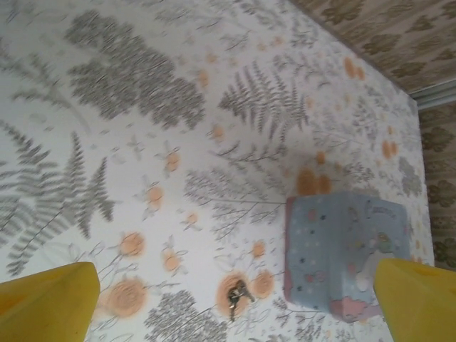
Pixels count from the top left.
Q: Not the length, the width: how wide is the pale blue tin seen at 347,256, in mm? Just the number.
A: 125
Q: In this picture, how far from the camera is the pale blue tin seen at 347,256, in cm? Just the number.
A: 27.4
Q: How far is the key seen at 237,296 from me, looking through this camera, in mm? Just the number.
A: 276
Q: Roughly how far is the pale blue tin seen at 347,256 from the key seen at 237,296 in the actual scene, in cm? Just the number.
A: 11.6
